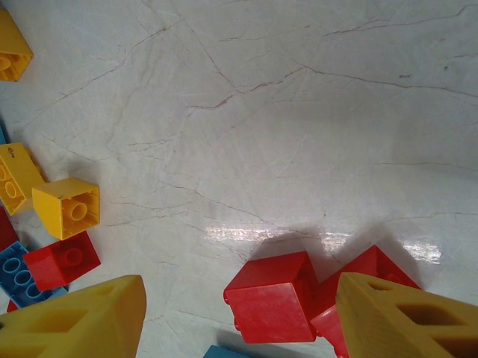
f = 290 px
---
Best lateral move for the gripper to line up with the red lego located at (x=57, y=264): left.
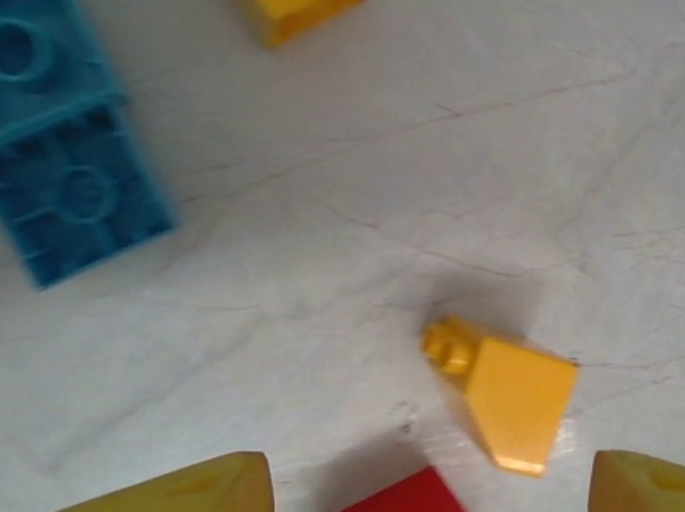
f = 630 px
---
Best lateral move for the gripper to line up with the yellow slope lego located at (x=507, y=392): right.
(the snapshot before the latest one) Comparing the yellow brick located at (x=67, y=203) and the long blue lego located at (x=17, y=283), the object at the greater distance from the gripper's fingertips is the long blue lego.
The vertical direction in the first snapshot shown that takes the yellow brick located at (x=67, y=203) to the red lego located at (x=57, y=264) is down.
